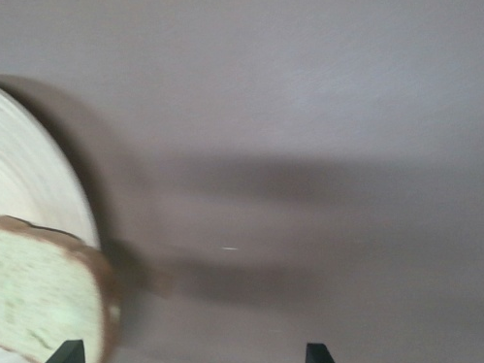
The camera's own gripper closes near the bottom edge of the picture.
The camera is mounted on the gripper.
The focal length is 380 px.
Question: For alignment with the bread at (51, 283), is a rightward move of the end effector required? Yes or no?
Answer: no

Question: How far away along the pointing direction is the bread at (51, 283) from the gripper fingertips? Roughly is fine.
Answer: 5in

